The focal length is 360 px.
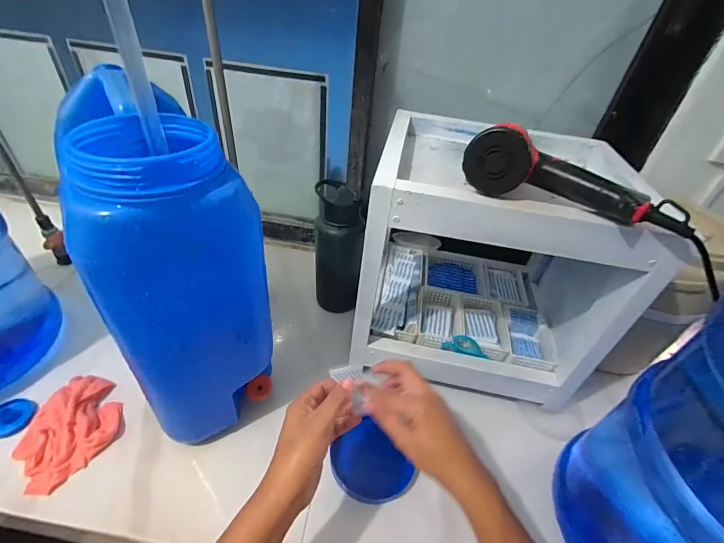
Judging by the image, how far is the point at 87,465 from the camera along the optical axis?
48.2cm

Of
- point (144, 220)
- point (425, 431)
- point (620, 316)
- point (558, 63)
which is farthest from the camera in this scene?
point (558, 63)

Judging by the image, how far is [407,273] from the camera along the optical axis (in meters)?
0.701

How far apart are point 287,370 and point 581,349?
54.5 cm

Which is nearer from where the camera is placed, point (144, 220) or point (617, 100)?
point (144, 220)

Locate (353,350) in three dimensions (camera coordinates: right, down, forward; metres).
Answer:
(-0.013, 0.126, 0.577)

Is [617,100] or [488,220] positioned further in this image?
[617,100]

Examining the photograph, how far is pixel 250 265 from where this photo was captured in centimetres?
40.3

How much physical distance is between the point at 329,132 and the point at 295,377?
50.8 centimetres

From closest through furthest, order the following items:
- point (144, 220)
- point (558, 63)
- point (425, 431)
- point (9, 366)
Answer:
point (144, 220) → point (425, 431) → point (9, 366) → point (558, 63)

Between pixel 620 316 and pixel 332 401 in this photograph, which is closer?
pixel 332 401

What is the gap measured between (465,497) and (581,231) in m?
0.295

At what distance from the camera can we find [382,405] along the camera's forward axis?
0.368 m

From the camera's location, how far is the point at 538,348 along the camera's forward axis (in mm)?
624

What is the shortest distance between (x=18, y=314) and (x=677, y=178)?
113.3cm

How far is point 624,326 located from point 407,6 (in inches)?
22.96

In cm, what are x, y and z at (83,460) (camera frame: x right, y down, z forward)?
(-37.2, 25.2, 48.2)

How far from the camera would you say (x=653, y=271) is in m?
0.411

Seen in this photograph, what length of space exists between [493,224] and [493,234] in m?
0.013

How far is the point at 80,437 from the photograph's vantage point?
0.493 metres

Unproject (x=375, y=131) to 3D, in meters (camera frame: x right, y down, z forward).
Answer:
(0.026, -0.277, 0.715)

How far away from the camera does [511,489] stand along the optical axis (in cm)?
51.2

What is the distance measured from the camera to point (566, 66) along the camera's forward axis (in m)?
0.616
